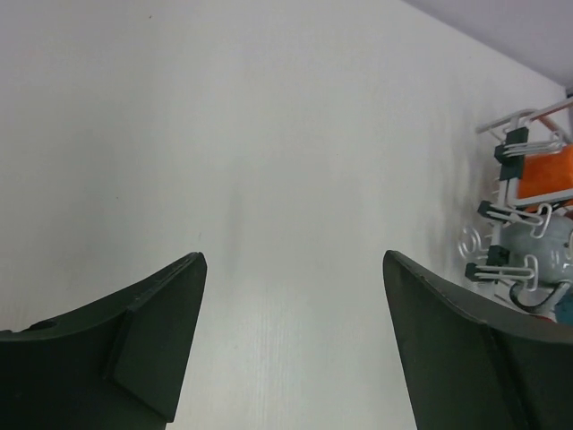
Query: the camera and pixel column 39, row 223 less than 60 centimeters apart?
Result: yes
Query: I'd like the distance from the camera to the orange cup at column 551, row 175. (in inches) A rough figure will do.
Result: 19
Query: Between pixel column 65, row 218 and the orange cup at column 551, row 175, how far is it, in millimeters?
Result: 591
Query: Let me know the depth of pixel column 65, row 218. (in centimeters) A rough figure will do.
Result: 31
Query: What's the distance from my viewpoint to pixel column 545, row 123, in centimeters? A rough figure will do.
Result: 53
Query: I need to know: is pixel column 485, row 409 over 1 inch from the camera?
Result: yes
